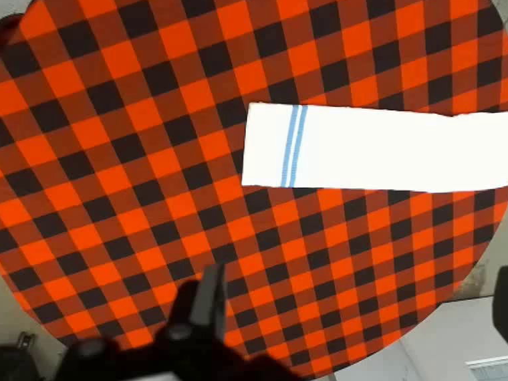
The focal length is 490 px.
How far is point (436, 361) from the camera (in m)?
1.737
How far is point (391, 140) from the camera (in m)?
0.793
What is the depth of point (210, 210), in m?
0.808
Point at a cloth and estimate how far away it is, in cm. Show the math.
Position in the image: (317, 147)
Opposite edges: (384, 189), (386, 110)
Apparent span = √((386 − 384)² + (189 − 110)²) = 79 px
Actual span ≈ 13.7 cm
Depth = focal length × actual span / apparent span = 490 × 13.7 / 79 = 85.0 cm
